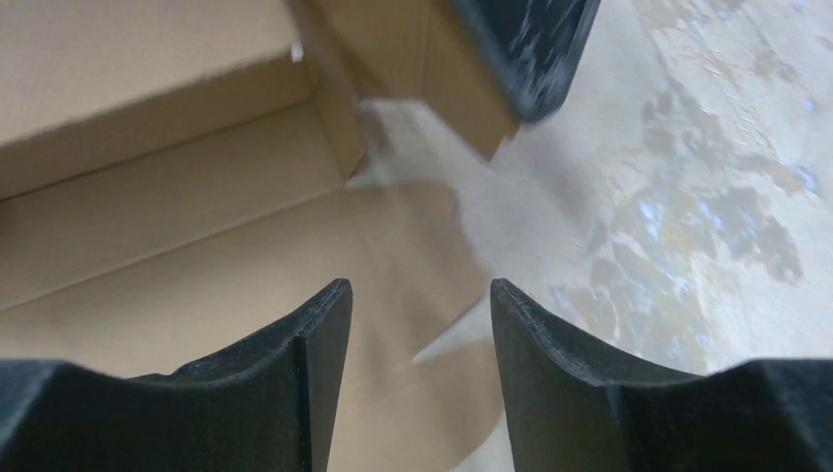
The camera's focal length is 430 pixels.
- Give me the side offset to the brown cardboard paper box located at column 183, row 221, measured from the fingertips. Reply in plain English.
- 11.3 centimetres to the left.
- How far is the brown cardboard paper box located at column 183, row 221 in front of your fingers, counting only the direction they point? Reply in plain English.
- That'd be 5.2 centimetres.
